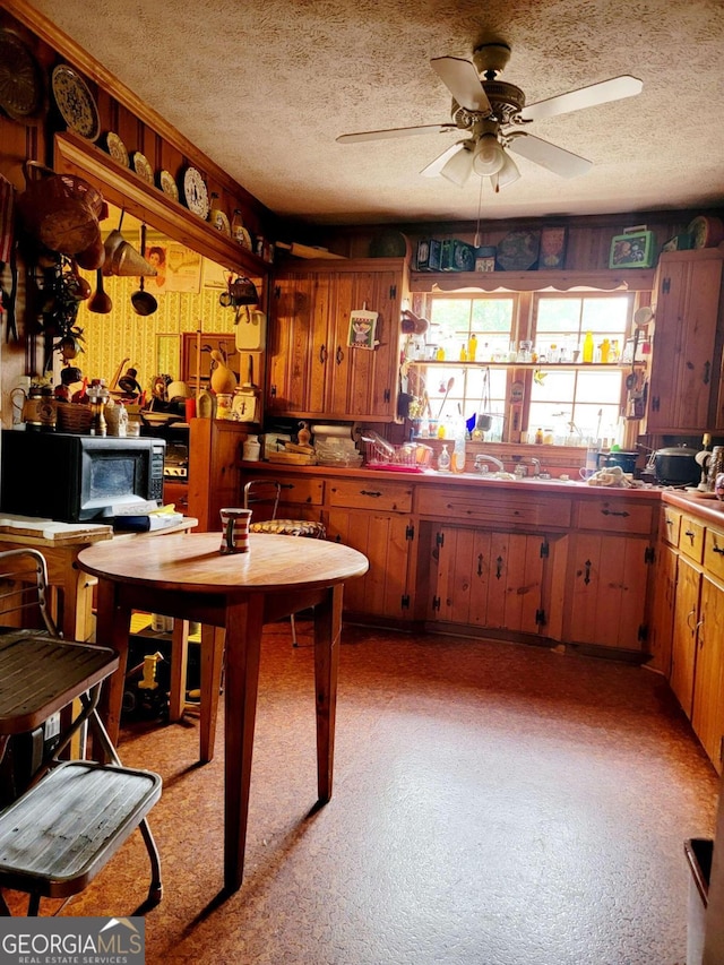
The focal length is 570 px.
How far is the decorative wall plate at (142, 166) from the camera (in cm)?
264.1
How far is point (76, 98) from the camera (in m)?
2.234
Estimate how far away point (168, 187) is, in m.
2.852
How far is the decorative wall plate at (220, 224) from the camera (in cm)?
333.4
